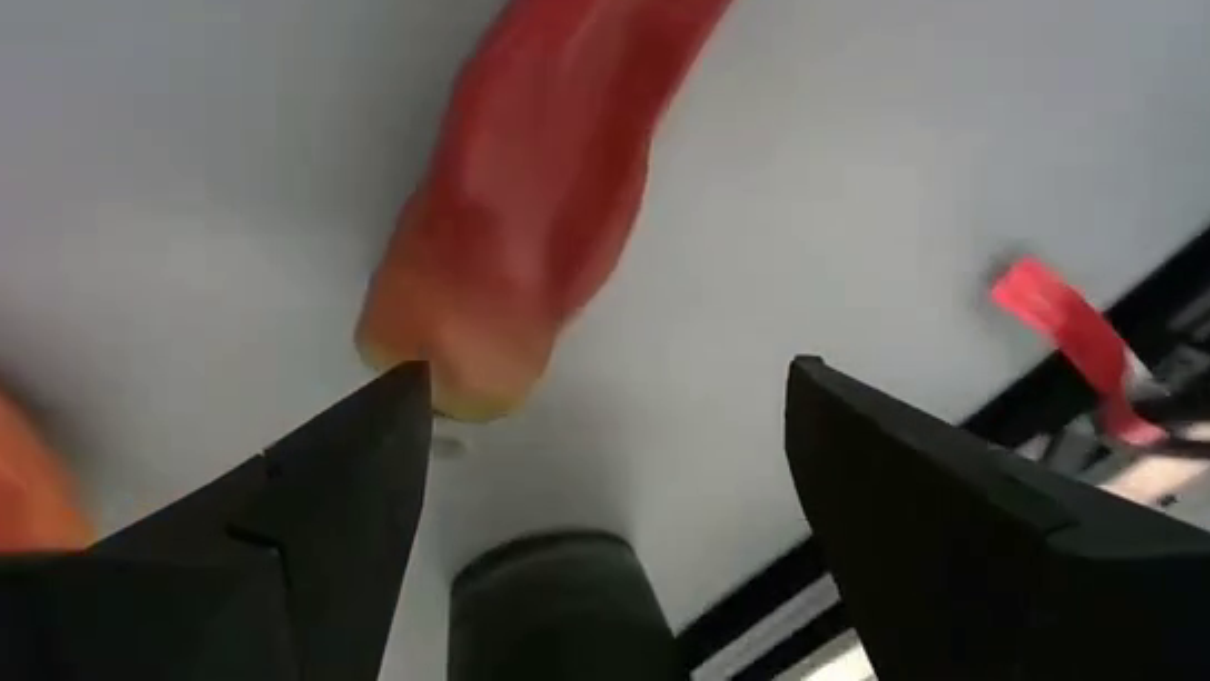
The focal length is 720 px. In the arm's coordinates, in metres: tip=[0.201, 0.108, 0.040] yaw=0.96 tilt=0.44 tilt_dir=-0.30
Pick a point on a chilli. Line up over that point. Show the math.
Chilli: at (541, 145)
Going straight down, the gripper lands at: (589, 245)
Gap right in the image ≈ -0.008 m
Gap up in the image ≈ 0.020 m
Image right, in the arm's axes = (cos(yaw), sin(yaw)) = (cos(0.96), sin(0.96)) = (0.574, 0.819)
Image up, in the arm's axes = (-sin(yaw), cos(yaw)) = (-0.819, 0.574)
Move = gap right · image right + gap up · image up = -0.008 · (0.574, 0.819) + 0.020 · (-0.819, 0.574) = (-0.021, 0.005) m
Goal = tip + move = (0.201, 0.108) + (-0.021, 0.005) = (0.180, 0.113) m
Distance to move = √((-0.021)² + 0.005²) = 0.022 m
Lined up to begin with (within 0.02 m)? 0.022 ≥ 0.02, so no
